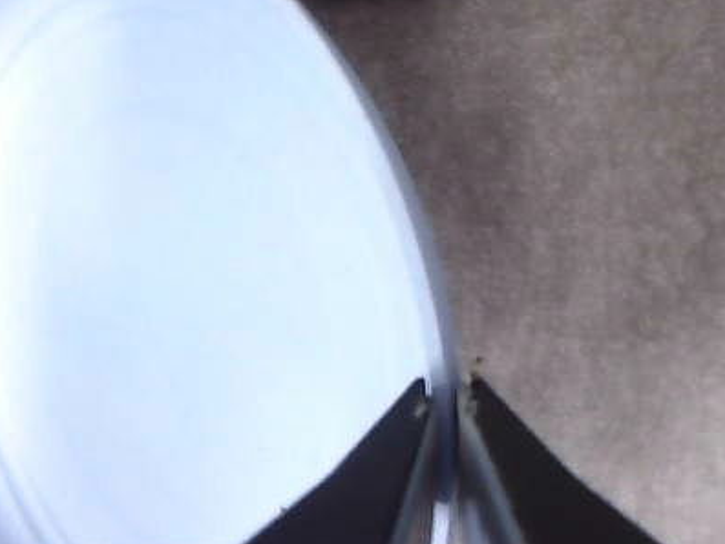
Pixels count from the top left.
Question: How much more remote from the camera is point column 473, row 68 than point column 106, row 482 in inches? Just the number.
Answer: 1.8

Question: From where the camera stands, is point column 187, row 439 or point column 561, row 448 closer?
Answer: point column 187, row 439

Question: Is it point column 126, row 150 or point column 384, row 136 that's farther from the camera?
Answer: point column 126, row 150

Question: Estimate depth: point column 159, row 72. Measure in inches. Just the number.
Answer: 7.3

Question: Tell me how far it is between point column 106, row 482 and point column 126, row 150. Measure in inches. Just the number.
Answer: 3.3

